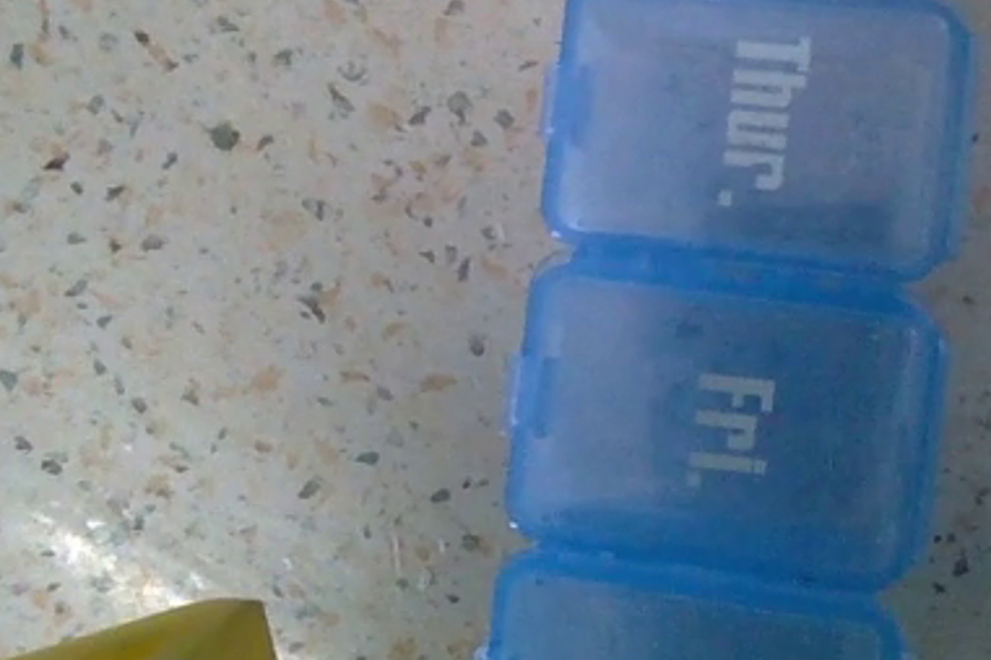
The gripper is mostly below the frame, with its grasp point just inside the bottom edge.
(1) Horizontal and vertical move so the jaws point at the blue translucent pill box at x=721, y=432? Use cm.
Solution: right: 0.6 cm; up: 1.5 cm
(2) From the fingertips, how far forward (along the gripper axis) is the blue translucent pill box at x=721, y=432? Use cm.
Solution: 1.3 cm
